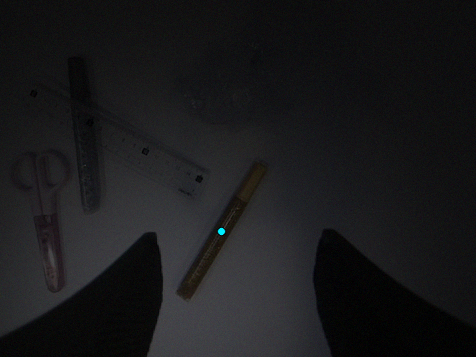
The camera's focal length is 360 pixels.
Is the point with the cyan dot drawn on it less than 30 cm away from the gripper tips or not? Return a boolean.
true

